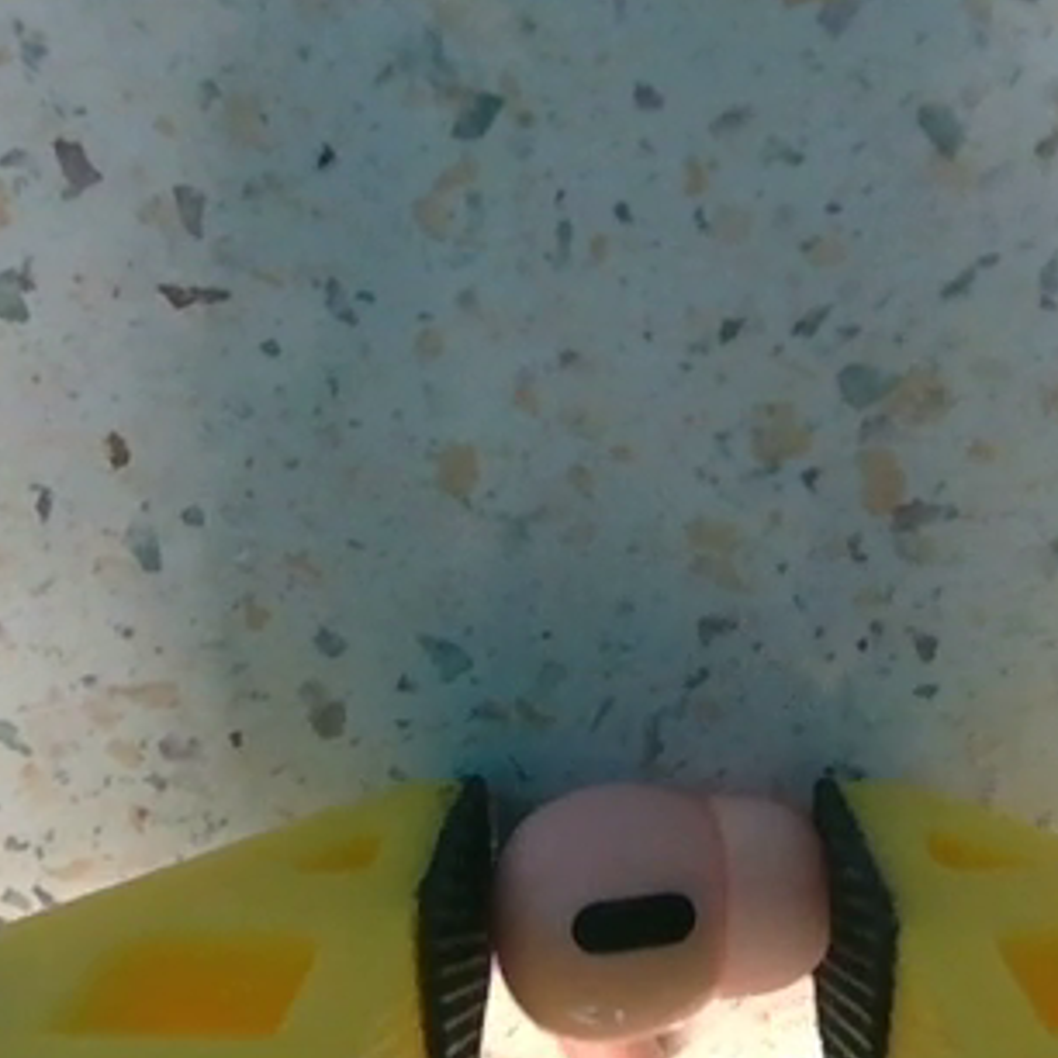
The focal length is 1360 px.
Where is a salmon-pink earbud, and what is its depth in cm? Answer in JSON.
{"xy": [655, 897], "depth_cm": 8.4}
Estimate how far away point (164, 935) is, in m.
0.069
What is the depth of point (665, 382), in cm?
8.2
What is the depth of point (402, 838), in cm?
7.9
